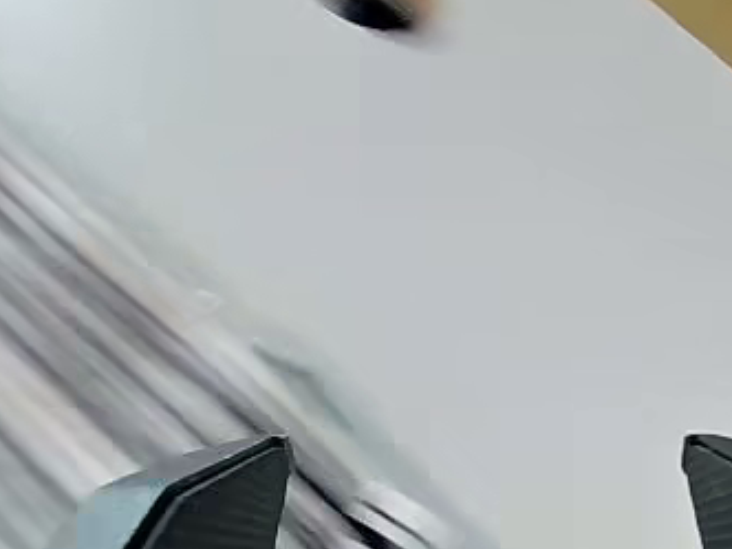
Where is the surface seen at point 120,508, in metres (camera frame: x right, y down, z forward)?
(-0.026, 0.025, 0.073)

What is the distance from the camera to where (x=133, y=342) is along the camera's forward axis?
169 millimetres

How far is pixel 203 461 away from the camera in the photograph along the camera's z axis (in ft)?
0.29

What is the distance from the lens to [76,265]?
178 mm

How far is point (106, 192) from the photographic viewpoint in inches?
7.53

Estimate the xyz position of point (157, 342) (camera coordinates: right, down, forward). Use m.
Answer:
(-0.048, 0.017, 0.170)

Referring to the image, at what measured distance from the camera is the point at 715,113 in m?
0.28

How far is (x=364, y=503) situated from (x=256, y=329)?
52 mm

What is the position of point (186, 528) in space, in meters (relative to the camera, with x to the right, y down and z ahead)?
(-0.019, 0.027, 0.073)

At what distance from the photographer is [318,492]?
152 millimetres

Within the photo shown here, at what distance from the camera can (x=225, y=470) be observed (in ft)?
0.28

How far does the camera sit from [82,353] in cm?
16.6

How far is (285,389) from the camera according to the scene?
16.7 centimetres
